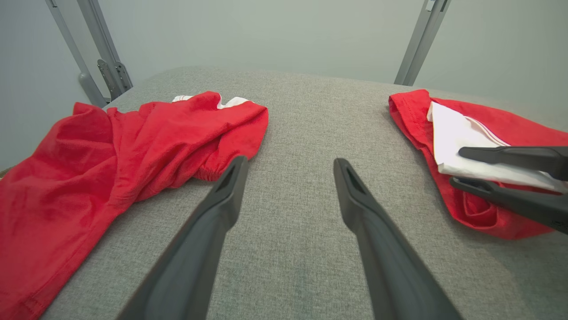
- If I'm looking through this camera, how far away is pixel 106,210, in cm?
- around 16.5cm
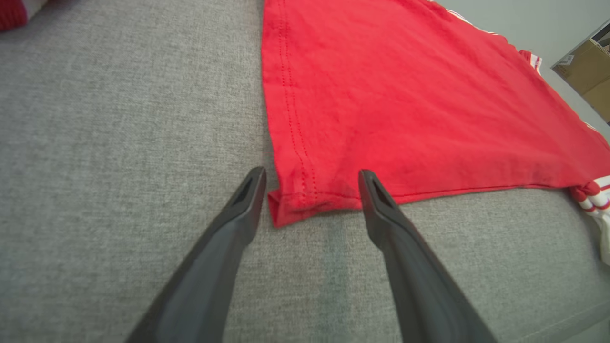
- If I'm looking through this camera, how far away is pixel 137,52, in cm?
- around 12.2cm
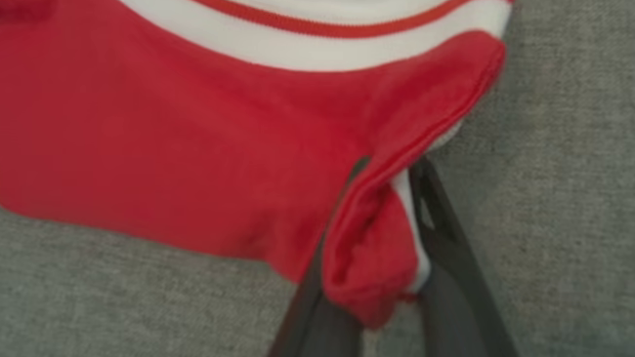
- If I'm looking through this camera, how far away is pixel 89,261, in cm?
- around 13.6cm
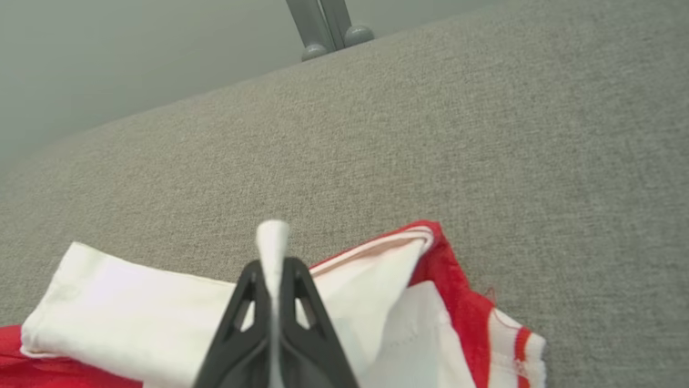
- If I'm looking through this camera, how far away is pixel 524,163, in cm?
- around 20.8cm
